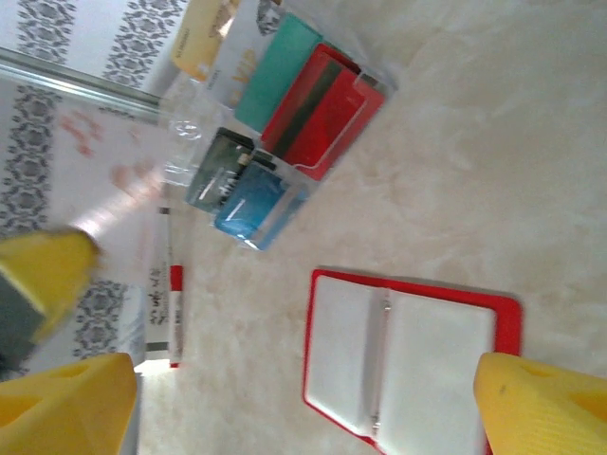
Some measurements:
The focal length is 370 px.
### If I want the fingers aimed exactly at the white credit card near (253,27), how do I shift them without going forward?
35 millimeters left and 88 millimeters up.

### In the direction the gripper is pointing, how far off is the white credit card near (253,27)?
Roughly 227 millimeters ahead of the tips.

